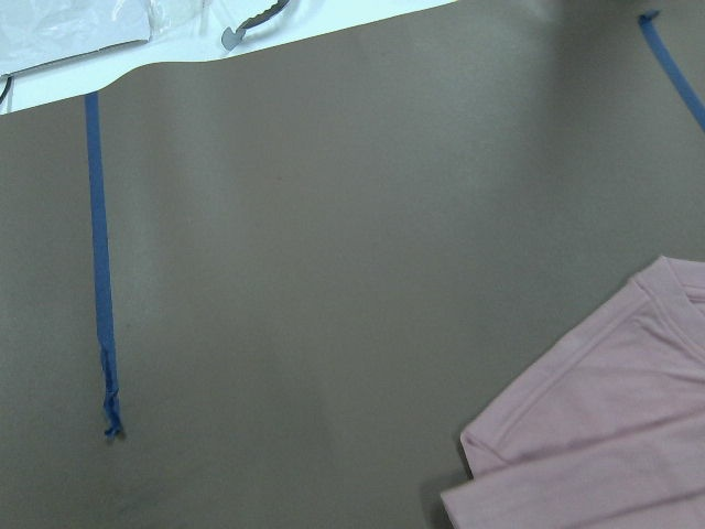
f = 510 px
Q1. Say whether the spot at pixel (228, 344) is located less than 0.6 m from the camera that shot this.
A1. yes

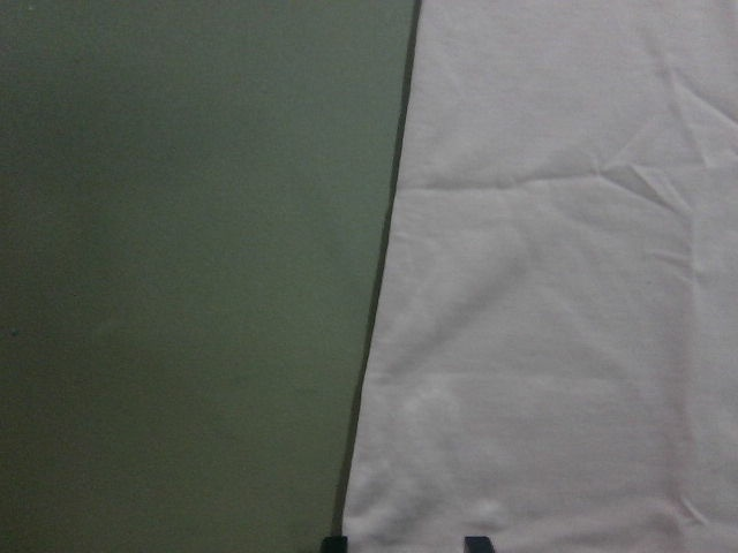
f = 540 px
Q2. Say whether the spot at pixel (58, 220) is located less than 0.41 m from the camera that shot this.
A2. yes

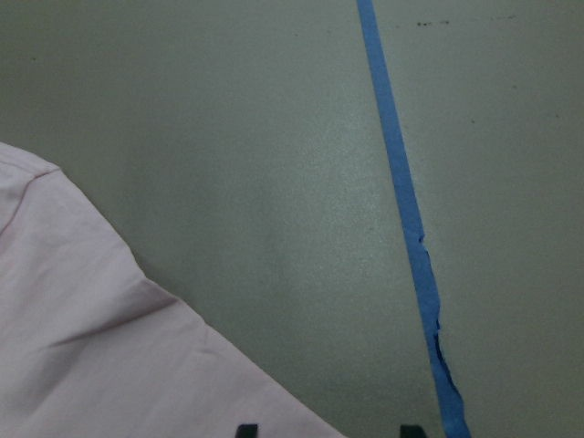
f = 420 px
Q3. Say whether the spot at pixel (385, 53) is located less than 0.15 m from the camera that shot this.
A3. no

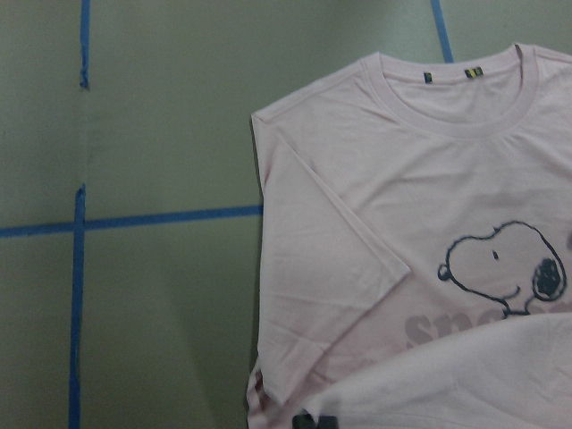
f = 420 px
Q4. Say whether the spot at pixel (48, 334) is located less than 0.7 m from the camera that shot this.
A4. yes

